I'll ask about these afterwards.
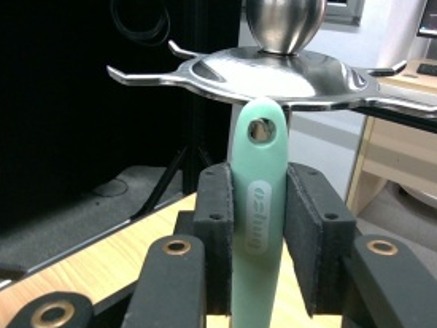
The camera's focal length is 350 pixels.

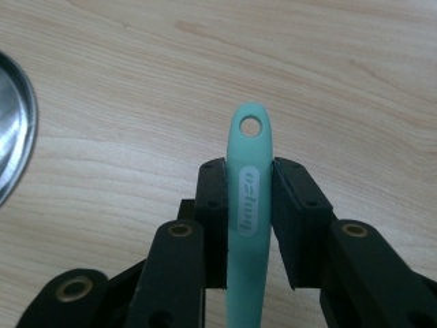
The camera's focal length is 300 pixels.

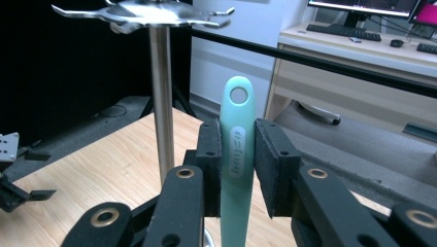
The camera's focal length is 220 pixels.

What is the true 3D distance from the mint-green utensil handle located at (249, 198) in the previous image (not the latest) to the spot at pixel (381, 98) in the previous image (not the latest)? about 0.4 feet
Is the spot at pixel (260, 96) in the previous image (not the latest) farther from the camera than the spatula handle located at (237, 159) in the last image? yes
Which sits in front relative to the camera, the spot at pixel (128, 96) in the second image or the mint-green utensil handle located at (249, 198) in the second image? the mint-green utensil handle located at (249, 198) in the second image
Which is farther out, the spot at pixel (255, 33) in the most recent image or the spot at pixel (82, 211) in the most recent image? the spot at pixel (255, 33) in the most recent image
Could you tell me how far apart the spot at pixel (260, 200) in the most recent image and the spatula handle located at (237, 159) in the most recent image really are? about 1.4 feet
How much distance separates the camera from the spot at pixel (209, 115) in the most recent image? about 6.3 feet
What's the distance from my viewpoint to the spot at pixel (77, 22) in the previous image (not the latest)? about 0.7 feet
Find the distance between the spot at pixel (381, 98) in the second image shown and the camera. about 0.6 feet
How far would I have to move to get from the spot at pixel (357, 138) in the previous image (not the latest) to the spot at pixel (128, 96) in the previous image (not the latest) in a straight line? about 0.5 feet
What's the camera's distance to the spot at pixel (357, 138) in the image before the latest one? about 0.6 feet
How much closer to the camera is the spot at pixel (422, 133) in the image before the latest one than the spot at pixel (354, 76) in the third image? 2.7 feet
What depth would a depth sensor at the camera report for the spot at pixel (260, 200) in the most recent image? about 1.6 feet
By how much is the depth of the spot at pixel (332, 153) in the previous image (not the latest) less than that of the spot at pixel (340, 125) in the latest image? 5.8 feet
